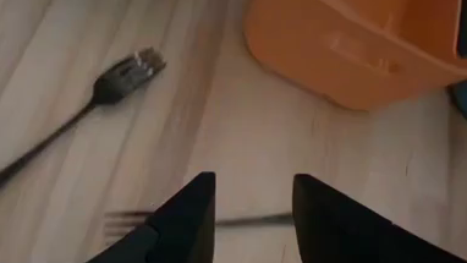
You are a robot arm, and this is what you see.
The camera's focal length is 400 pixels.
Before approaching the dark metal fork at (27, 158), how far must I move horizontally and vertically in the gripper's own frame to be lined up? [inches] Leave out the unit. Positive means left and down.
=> (+5.8, +2.3)
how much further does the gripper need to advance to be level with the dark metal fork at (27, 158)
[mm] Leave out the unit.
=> 150
